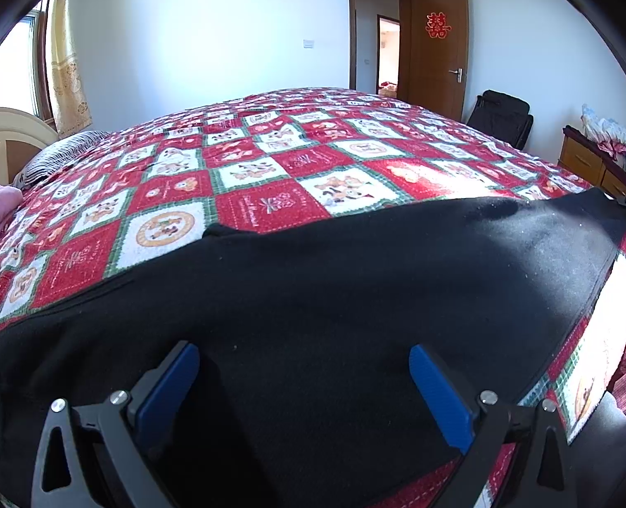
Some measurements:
What's farther from the viewpoint: the point at (162, 368) or the black pants near (311, 287)? Answer: black pants near (311, 287)
Depth-wise, the checked bedspread near (269, 176) or the point at (98, 246): which comes first? Answer: point at (98, 246)
Say the depth of the point at (318, 223). [m] Just the number. Answer: 0.152
Is the point at (180, 176) nearer the camera than the point at (187, 69), or is it the reverse? Answer: point at (180, 176)
Let me know the depth of the point at (456, 176). [m] Just the number. Answer: 0.272
In this picture, how far from the camera is the point at (365, 163) in m? Just the number. Answer: 0.285
Measure the straight-line distance from the checked bedspread near (269, 176) to the black pants near (311, 287). [m] Just the number. Answer: 0.182
